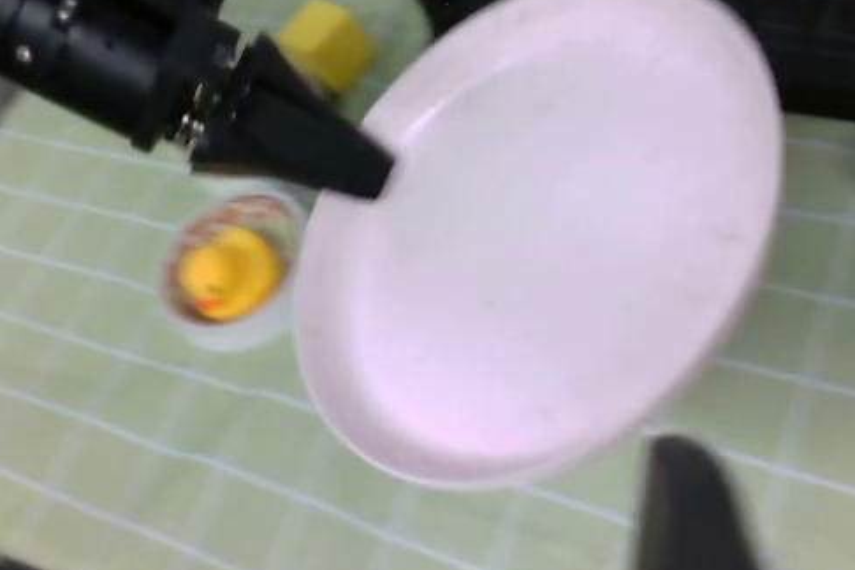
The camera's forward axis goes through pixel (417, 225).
Input: Report the vector from the camera to the rubber duck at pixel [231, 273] as three numbers in cm, with axes x forward, y right, z up.
Output: (54.1, -9.4, -2.4)
